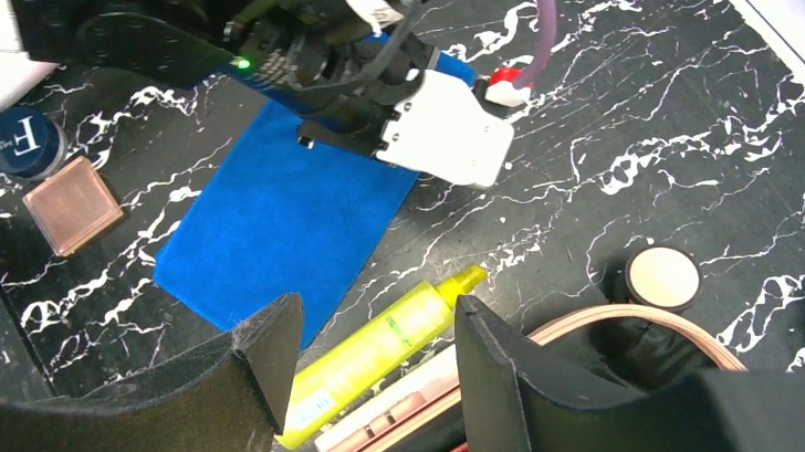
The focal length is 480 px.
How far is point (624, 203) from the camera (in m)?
0.412
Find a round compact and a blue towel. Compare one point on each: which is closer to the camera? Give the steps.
Round compact: at (661, 271), depth ≈ 35.3 cm
Blue towel: at (280, 231), depth ≈ 41.6 cm
Compare the depths: 35.3 < 41.6
Answer: round compact
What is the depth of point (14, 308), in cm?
43.4
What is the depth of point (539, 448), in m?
0.062
